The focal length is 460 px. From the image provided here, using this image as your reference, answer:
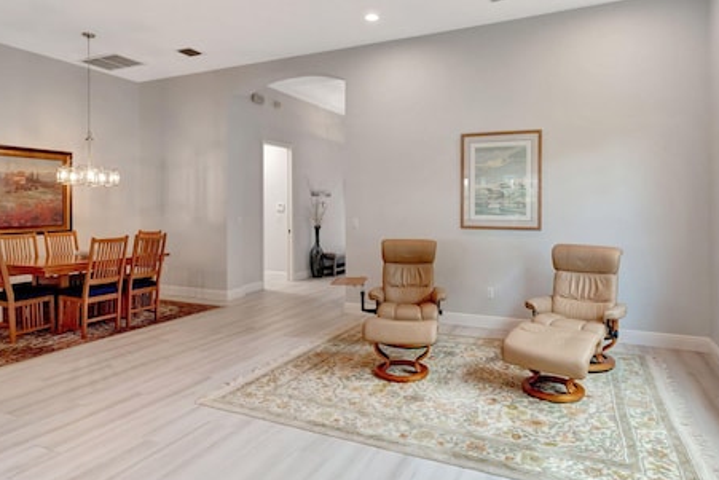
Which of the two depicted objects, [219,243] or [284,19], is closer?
[284,19]

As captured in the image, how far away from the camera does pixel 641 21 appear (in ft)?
13.5

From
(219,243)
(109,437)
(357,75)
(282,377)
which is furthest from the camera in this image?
(219,243)

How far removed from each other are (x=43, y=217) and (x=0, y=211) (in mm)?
451

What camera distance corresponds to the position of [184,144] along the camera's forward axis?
6.99m

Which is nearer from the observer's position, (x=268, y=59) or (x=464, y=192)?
(x=464, y=192)

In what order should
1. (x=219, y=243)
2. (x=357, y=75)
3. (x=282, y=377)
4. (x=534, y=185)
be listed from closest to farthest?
(x=282, y=377)
(x=534, y=185)
(x=357, y=75)
(x=219, y=243)

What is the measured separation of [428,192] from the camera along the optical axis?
5237mm

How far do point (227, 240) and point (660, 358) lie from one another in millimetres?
5502

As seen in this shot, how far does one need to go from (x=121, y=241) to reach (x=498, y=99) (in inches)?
175

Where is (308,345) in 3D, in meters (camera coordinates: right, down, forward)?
(-0.49, 1.02, 4.58)

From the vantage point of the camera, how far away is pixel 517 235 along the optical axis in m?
4.79

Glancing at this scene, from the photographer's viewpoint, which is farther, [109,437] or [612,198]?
[612,198]

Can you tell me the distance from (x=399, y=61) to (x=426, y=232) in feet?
6.77

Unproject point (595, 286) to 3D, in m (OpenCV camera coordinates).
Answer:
(2.11, 0.41, 3.97)

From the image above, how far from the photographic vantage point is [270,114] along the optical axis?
7.62m

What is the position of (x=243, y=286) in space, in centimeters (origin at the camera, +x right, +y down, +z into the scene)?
(-176, 69, 714)

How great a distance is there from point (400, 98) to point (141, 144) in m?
4.44

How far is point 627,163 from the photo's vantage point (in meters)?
4.26

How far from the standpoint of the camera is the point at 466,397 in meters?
3.25

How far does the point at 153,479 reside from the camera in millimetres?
2421

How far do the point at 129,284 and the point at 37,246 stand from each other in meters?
1.38

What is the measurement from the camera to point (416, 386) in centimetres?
347
